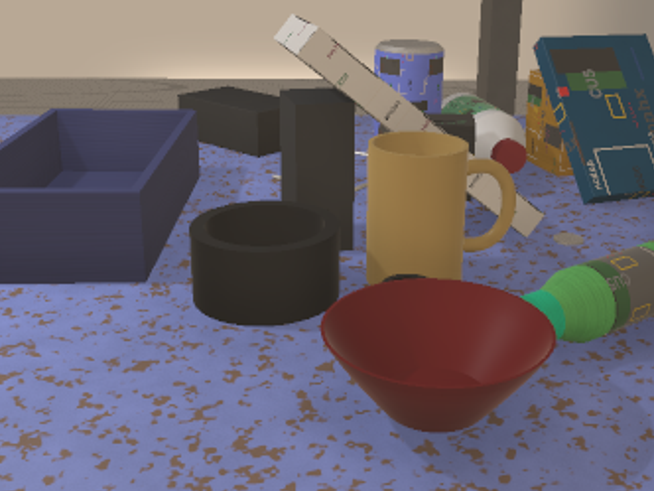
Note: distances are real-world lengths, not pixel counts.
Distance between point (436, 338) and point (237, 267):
12.5 cm
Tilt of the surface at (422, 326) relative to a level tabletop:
53 degrees
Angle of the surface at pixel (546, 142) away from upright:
0 degrees
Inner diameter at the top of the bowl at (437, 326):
11.2 cm
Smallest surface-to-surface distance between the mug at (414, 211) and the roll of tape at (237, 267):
2.1 cm
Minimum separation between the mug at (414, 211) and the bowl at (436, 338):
6.6 cm
